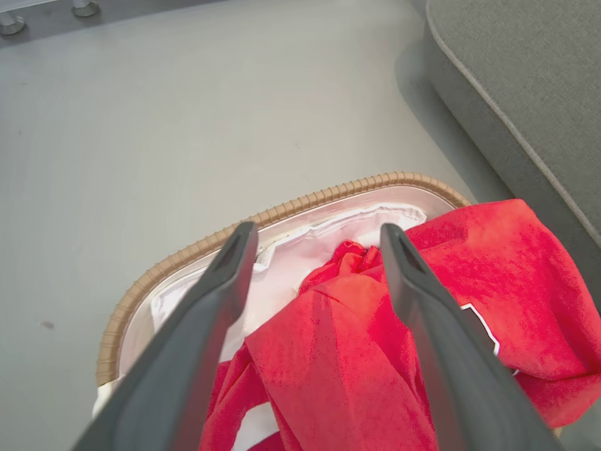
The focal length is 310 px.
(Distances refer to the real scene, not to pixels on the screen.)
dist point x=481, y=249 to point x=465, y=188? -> 26.2 centimetres.
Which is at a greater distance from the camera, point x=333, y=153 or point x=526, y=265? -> Point x=333, y=153.
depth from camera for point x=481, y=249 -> 20.8 centimetres.
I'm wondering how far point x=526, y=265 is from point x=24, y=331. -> 44.5 centimetres.
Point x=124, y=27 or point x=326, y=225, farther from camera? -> Point x=124, y=27.
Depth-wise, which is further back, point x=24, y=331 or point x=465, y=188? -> Point x=465, y=188.
